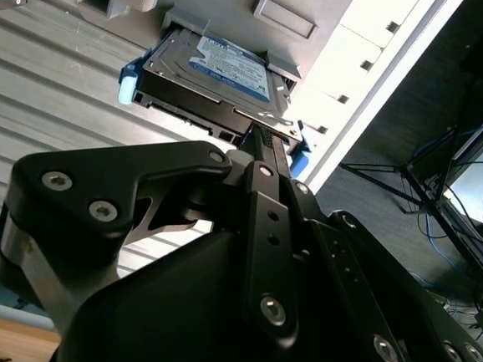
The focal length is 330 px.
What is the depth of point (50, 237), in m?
0.070
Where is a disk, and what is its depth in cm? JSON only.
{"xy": [224, 71], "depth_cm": 22.7}
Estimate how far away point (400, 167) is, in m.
1.255
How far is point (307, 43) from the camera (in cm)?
30.6
